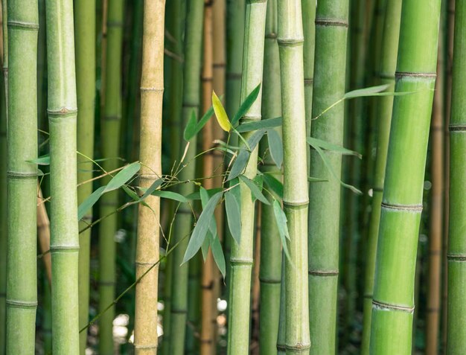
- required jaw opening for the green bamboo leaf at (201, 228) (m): 0.02
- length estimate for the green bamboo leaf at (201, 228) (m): 0.12
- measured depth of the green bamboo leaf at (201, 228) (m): 1.48
